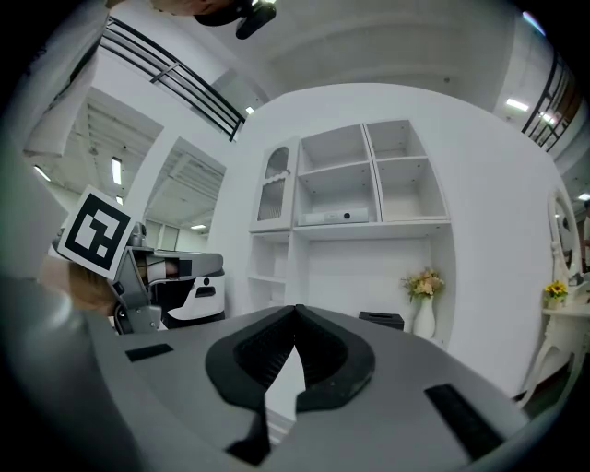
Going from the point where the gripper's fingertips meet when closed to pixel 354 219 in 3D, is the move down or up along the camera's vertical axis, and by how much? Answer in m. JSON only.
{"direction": "up", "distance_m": 0.124}

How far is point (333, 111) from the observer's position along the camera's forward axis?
3.563ft

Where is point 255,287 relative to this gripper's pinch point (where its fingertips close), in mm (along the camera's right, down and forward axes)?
(-234, 252, 694)

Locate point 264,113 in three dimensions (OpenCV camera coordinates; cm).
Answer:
(-50.1, -196.2, 176.5)

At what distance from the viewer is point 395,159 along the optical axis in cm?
51.7

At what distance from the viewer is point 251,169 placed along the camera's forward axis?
141.8 centimetres

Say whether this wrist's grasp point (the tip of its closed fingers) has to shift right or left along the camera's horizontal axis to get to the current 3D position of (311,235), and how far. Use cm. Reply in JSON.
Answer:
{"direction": "right", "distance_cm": 9.1}

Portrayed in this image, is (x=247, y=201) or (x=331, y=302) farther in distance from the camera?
(x=247, y=201)

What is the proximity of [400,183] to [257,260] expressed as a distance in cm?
96.8

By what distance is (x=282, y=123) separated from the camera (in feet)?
4.609

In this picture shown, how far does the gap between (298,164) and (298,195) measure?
0.204 metres

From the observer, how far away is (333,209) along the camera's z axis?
33.99 inches

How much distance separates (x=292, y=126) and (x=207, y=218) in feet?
14.604

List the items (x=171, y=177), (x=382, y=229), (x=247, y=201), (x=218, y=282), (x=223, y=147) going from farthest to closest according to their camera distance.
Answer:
(x=171, y=177), (x=223, y=147), (x=247, y=201), (x=218, y=282), (x=382, y=229)

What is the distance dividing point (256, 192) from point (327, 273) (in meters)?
0.671

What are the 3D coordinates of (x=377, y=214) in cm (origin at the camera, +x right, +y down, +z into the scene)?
(33.2, -9.2, 51.4)

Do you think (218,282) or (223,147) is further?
(223,147)

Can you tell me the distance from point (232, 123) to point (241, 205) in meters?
1.950

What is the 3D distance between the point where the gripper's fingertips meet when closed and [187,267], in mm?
124

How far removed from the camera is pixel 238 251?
1.185 meters

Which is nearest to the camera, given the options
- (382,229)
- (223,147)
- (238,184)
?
(382,229)

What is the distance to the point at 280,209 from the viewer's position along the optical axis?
2.395ft

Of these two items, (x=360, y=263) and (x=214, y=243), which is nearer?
(x=360, y=263)

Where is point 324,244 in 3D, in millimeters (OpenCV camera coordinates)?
(178, 48, 833)

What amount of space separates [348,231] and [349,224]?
0.273ft

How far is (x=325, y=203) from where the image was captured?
89.7cm

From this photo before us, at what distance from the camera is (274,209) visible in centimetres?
75.4
